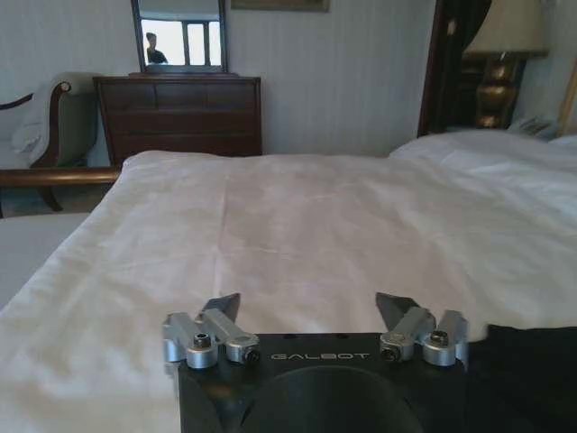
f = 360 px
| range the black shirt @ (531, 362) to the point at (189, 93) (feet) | 9 |
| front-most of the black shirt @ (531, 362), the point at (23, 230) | black shirt @ (531, 362) |
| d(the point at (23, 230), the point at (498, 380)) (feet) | 4 |
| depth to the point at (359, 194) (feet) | 3 |
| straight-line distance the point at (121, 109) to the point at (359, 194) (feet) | 8 |
